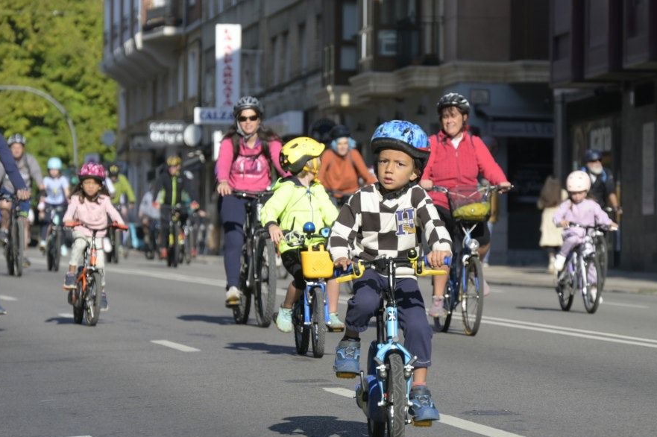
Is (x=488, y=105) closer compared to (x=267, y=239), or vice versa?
(x=267, y=239)

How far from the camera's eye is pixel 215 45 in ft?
207

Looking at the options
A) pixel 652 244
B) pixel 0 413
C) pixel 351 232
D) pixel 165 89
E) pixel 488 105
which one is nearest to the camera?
pixel 351 232

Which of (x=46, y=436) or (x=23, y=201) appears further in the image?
(x=23, y=201)

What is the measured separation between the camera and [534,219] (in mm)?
44628

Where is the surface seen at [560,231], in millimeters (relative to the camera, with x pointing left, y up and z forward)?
(-4094, -230, 34604)

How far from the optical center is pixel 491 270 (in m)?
37.0

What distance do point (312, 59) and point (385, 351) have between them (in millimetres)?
47238

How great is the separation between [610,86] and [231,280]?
77.5 feet

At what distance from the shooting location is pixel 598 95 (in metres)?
40.0

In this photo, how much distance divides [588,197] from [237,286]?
19.3ft

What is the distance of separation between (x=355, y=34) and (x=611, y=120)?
43.8ft

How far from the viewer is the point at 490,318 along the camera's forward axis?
18.4 m

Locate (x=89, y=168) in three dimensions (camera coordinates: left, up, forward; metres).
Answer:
(2.14, 0.45, 17.67)

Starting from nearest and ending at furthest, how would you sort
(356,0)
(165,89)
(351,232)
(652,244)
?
(351,232), (652,244), (356,0), (165,89)

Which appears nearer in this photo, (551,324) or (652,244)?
(551,324)

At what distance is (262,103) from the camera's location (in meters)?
61.6

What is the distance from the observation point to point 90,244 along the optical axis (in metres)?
17.2

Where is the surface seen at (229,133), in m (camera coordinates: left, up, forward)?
(0.83, 0.72, 16.55)

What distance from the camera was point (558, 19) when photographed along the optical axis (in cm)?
3990

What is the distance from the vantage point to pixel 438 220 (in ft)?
28.6

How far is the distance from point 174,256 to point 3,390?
23156 mm

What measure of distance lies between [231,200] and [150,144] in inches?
2032
